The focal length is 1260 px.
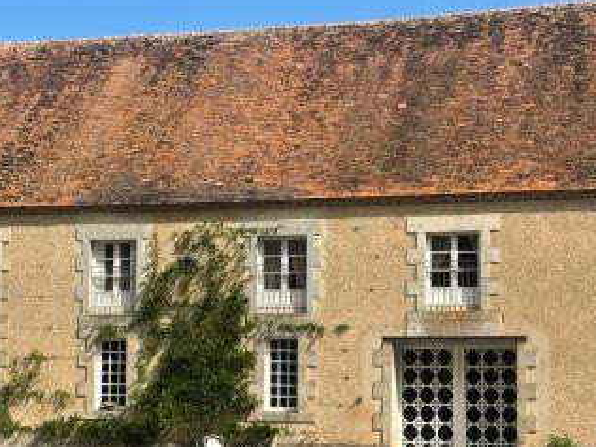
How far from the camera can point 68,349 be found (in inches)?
848

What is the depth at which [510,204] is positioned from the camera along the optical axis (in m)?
20.2

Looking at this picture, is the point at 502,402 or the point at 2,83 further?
the point at 2,83

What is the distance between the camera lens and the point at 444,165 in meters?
20.8

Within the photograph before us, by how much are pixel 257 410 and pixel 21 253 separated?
5042mm

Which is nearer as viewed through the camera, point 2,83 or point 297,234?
point 297,234

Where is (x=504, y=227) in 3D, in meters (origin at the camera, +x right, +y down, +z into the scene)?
(3.28, 0.07, 20.18)

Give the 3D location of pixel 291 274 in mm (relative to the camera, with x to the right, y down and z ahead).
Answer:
(-113, 855, 21067)

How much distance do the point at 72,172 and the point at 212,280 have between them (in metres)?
3.32

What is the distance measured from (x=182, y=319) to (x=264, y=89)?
492 centimetres

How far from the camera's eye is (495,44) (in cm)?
2338

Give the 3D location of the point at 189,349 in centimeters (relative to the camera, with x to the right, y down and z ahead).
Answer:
(-181, 211, 2086)

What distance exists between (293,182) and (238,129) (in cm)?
202

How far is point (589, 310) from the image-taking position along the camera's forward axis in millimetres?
19748

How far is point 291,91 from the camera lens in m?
23.4

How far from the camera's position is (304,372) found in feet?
67.5

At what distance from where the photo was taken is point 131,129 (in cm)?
2302

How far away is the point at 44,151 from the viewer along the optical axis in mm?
22870

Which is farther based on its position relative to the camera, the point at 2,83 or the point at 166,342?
the point at 2,83

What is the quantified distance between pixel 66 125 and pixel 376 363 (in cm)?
756

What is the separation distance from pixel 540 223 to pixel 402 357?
3.09 meters
